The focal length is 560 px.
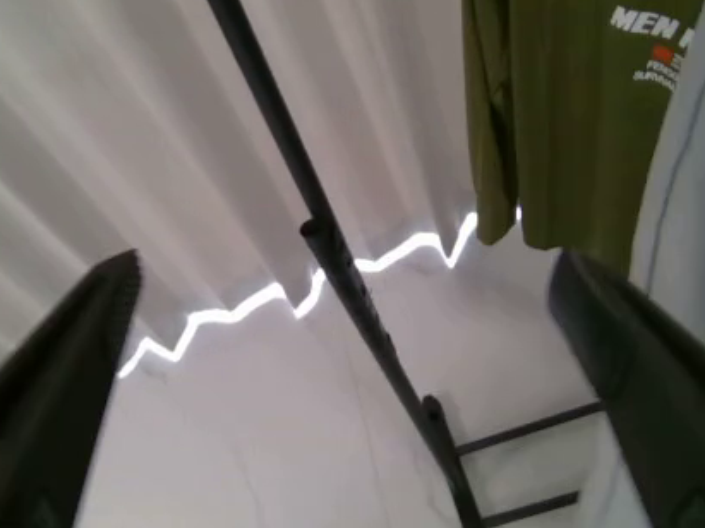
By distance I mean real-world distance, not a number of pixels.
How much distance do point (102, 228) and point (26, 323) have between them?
357 mm

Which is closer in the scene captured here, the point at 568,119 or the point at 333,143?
the point at 568,119

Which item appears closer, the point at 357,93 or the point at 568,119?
the point at 568,119

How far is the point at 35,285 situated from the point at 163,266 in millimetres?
316

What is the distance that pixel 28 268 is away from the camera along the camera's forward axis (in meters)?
1.27

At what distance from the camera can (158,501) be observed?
48.32 inches

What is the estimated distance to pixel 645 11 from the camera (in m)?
0.47

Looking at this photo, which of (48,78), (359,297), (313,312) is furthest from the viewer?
(313,312)

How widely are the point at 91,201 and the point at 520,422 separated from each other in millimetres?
1037

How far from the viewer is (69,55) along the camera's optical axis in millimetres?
984

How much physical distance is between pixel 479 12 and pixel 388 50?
570 millimetres

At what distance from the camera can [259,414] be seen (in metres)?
1.31

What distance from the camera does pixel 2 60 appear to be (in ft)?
3.15

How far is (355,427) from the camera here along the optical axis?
121.5 cm

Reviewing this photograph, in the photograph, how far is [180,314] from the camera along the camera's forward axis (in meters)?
1.54

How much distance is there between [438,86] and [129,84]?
633mm

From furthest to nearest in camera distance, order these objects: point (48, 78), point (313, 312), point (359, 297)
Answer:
point (313, 312) > point (48, 78) > point (359, 297)

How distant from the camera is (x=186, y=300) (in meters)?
1.52

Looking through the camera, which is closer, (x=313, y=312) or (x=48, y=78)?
(x=48, y=78)

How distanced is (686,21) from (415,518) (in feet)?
3.00

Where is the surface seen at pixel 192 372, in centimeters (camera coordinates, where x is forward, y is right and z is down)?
(145.4, -42.9, 29.6)

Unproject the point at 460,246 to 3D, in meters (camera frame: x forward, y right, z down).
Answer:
(1.455, 0.274, -0.043)

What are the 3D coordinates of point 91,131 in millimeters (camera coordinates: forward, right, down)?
(1099, -534, -272)
